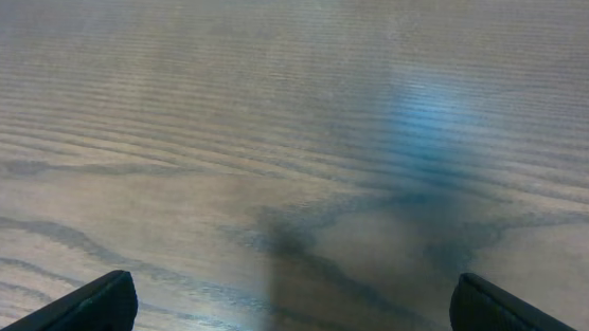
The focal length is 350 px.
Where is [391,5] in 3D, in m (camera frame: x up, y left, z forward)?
(0.124, -0.075, 0.268)

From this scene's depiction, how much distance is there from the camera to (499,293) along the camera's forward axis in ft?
0.258

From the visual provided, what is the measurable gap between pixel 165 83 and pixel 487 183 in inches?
9.12

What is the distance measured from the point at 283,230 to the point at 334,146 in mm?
63

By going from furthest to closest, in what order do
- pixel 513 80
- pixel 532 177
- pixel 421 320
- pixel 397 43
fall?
pixel 397 43 → pixel 513 80 → pixel 532 177 → pixel 421 320

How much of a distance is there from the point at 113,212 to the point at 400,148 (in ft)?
0.618

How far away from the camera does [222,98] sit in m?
0.249

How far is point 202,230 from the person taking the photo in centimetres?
20.9

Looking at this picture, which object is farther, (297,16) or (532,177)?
(297,16)

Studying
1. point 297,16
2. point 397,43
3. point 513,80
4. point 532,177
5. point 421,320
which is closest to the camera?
point 421,320

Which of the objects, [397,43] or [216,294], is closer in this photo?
[216,294]

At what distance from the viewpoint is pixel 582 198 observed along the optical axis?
0.624 ft

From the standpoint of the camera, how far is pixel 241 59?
262 mm

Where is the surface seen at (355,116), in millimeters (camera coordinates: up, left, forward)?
(32, -40, 229)

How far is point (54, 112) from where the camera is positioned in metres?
0.263

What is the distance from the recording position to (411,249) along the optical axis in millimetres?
190

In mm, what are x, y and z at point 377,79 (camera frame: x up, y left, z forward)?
(60, -58, 240)

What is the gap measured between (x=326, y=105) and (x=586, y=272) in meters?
0.170

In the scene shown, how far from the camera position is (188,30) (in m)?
0.283

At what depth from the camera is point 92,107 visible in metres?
0.260

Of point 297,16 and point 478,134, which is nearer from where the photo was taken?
point 478,134

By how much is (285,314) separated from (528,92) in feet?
0.670

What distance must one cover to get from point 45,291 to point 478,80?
30.5cm
